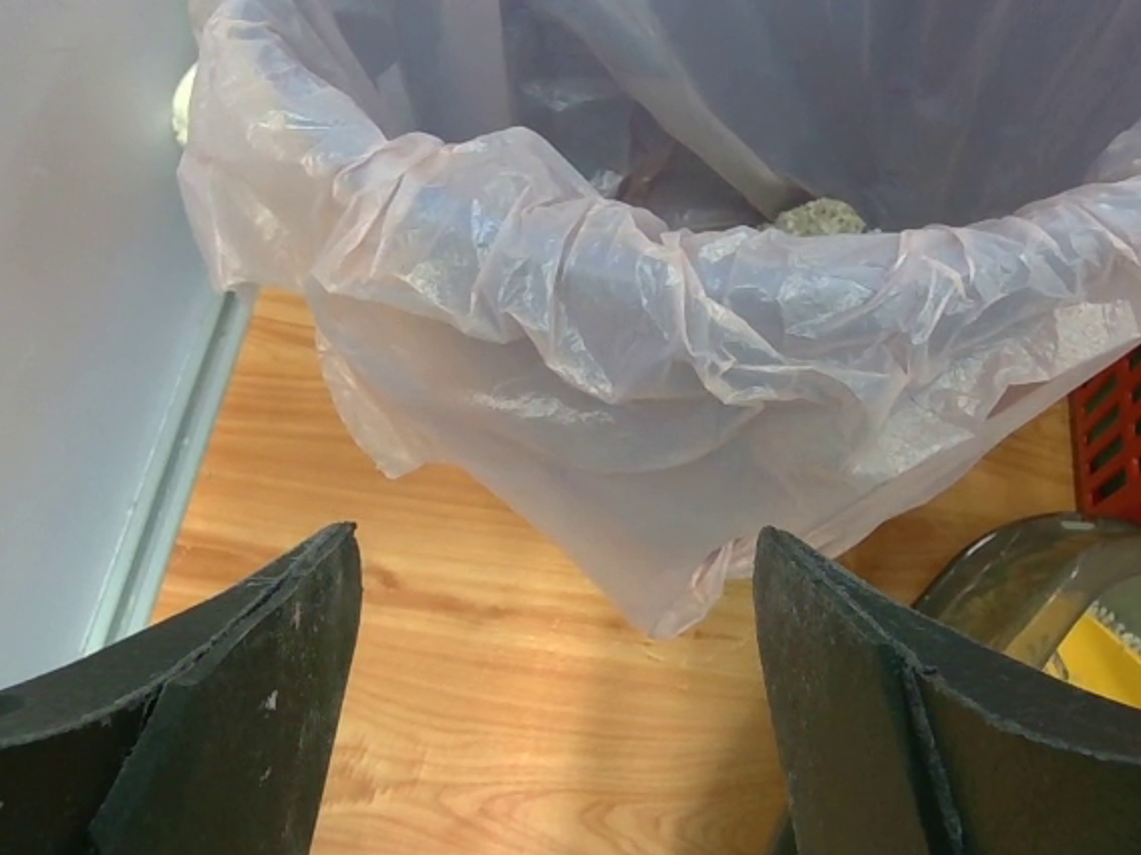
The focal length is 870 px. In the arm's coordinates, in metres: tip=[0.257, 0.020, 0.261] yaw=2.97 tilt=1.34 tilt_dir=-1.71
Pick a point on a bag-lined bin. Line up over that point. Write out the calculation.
Bag-lined bin: pixel (743, 294)
Going straight down, the gripper lands at: (625, 736)
Error right in the picture ≈ 0.032 m
Error up in the picture ≈ 0.031 m
Picture right, in the arm's axes = (cos(yaw), sin(yaw)) = (cos(2.97), sin(2.97)) = (-0.985, 0.171)
Picture up, in the arm's axes = (-sin(yaw), cos(yaw)) = (-0.171, -0.985)
Move = error right * picture right + error up * picture up = 0.032 * (-0.985, 0.171) + 0.031 * (-0.171, -0.985) = (-0.037, -0.025) m
Goal = tip + move = (0.257, 0.020) + (-0.037, -0.025) = (0.220, -0.005) m
Length of the move = sqrt((-0.037)^2 + (-0.025)^2) = 0.045 m
Lined up to begin with (within 0.02 m)? 0.045 >= 0.02, so no
